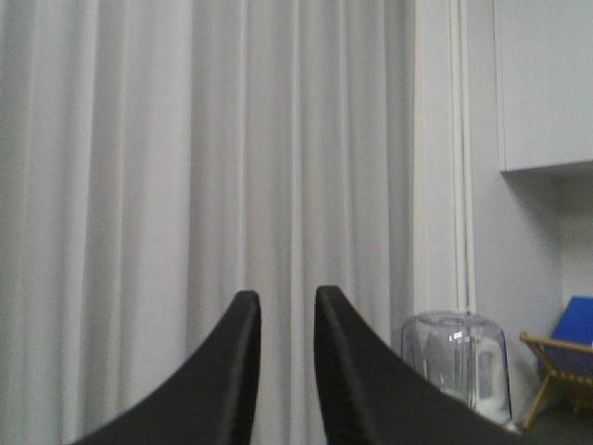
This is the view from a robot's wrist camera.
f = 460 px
Q1. Depth comparison between the spot at column 240, row 227 and the spot at column 327, row 419: which is farther? Use a full sentence.
A1. Given the spot at column 240, row 227 and the spot at column 327, row 419, the farther one from the lens is the spot at column 240, row 227.

Q2. How far from the camera would you say the spot at column 73, row 345 is? Use a full sentence.
A2. The camera's distance to the spot at column 73, row 345 comes out to 65.2 cm.

Q3. Report the depth value at the spot at column 176, row 67. Use a full sentence.
A3. The camera sees the spot at column 176, row 67 at a depth of 75.1 cm.

